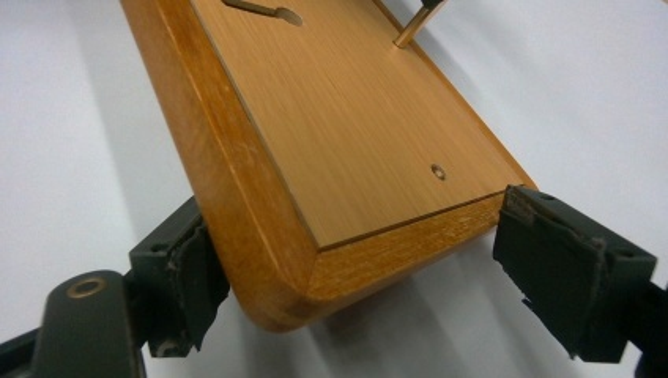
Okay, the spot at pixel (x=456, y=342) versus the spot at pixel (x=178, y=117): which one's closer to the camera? Should be the spot at pixel (x=178, y=117).
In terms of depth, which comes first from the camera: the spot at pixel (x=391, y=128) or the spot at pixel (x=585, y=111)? The spot at pixel (x=391, y=128), by the look of it.
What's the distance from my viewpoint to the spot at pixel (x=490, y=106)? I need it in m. Looks like 0.178 m.
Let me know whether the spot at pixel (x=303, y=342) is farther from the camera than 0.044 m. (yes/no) yes
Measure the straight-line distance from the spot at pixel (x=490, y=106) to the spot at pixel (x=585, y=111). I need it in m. They're about 0.060 m apart.
